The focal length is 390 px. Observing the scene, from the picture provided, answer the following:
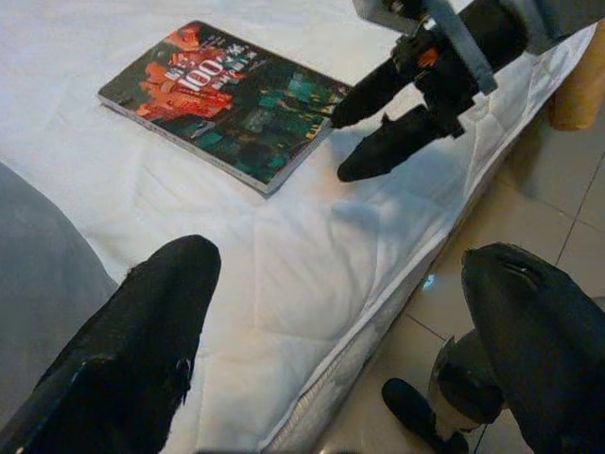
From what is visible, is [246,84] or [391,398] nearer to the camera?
[246,84]

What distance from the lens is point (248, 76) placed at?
392mm

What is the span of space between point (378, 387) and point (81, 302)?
2.459 feet

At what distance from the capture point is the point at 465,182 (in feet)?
1.399

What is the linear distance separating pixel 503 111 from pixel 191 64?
1.249 ft

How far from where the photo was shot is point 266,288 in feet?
0.972

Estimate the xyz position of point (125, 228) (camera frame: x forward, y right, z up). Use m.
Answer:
(0.302, -0.141, -0.001)

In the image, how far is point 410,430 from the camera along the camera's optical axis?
783 millimetres

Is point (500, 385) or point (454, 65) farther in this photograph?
point (454, 65)

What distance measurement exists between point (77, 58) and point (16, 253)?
36.5 cm

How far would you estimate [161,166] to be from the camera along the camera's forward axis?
0.341 m

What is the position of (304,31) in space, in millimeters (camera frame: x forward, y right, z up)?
(480, -1, 244)

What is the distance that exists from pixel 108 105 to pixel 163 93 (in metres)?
0.057

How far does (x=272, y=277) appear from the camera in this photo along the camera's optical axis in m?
0.301

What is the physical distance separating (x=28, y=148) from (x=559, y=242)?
1.152 m

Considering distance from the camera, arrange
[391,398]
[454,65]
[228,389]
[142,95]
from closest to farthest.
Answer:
[454,65], [228,389], [142,95], [391,398]

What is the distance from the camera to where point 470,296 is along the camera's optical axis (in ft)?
0.322

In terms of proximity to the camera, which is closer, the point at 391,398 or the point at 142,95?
the point at 142,95

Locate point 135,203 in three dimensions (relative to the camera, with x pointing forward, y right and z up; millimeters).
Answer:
(316, -139, 19)

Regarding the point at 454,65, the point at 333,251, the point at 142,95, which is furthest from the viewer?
the point at 142,95

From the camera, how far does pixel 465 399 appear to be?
1.561ft

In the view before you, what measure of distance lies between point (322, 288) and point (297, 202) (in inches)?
3.07

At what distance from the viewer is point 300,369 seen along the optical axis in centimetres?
29.5
